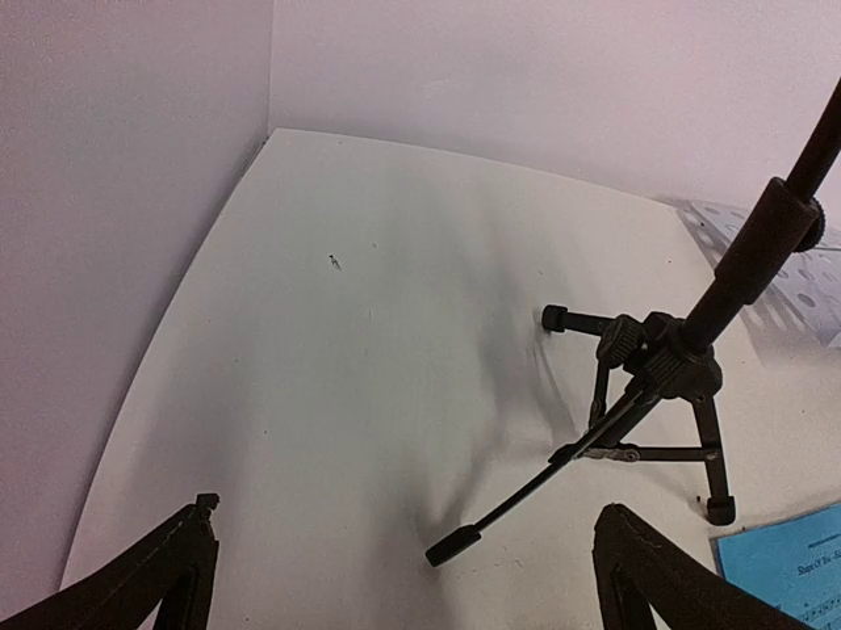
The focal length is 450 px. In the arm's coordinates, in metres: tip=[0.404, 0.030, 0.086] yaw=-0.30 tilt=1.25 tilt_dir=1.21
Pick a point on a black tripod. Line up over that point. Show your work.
Black tripod: at (664, 351)
Where the gripper would land: (370, 595)
Gap right in the image ≈ 0.094 m
Gap up in the image ≈ 0.064 m
Image right, in the arm's axes = (cos(yaw), sin(yaw)) = (cos(-0.30), sin(-0.30)) = (0.955, -0.296)
Image up, in the arm's axes = (-sin(yaw), cos(yaw)) = (0.296, 0.955)
Move = gap right × image right + gap up × image up = 0.094 × (0.955, -0.296) + 0.064 × (0.296, 0.955) = (0.109, 0.033) m
New position = tip + move = (0.404, 0.030) + (0.109, 0.033) = (0.513, 0.063) m
Distance to move = √(0.109² + 0.033²) = 0.114 m
Lined up before moving (within 0.02 m)? 0.114 ≥ 0.02, so no
